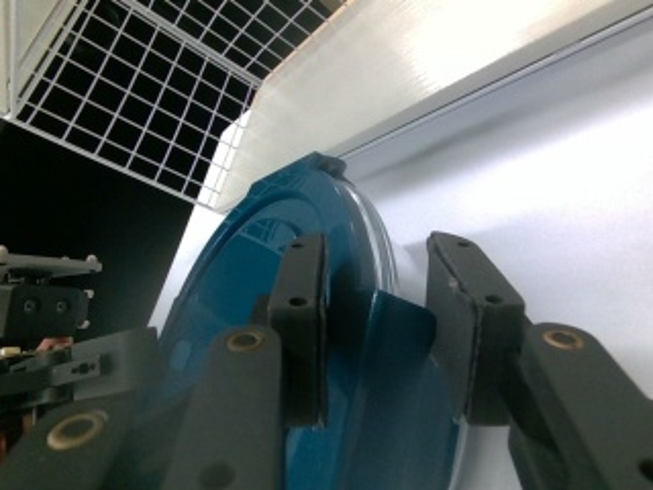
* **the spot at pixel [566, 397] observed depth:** 0.054 m
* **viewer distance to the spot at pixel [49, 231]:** 1.168 m
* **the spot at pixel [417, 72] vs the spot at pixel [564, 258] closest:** the spot at pixel [564, 258]
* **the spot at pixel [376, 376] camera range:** 0.081 m
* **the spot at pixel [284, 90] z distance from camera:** 0.397 m
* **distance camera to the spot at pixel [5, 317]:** 0.236 m
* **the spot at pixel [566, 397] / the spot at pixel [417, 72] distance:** 0.197 m
